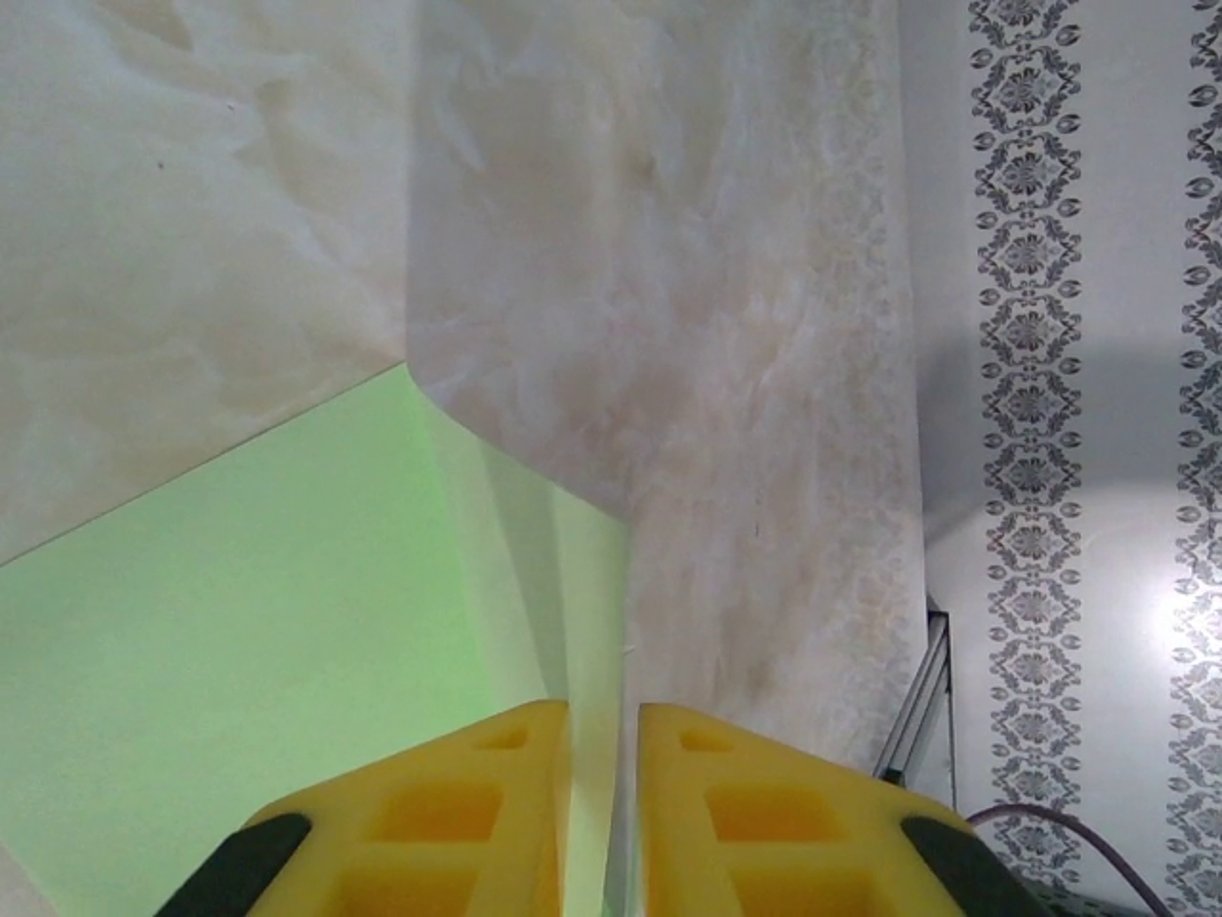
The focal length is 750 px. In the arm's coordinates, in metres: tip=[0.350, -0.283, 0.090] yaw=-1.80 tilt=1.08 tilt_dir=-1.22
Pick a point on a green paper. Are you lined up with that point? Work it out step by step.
Green paper: pixel (340, 593)
Where the gripper would land if lowered vertically: (259, 666)
Gap right in the image ≈ 0.017 m
Gap up in the image ≈ 0.011 m
Image right, in the arm's axes = (cos(yaw), sin(yaw)) = (cos(-1.80), sin(-1.80)) = (-0.227, -0.974)
Image up, in the arm's axes = (-sin(yaw), cos(yaw)) = (0.974, -0.227)
Move = gap right * image right + gap up * image up = 0.017 * (-0.227, -0.974) + 0.011 * (0.974, -0.227) = (0.007, -0.019) m
Goal = tip + move = (0.350, -0.283) + (0.007, -0.019) = (0.357, -0.302) m
Distance to move = sqrt(0.007^2 + (-0.019)^2) = 0.02025 m
Lined up (within 0.02 m)? 0.02025 >= 0.02, so no
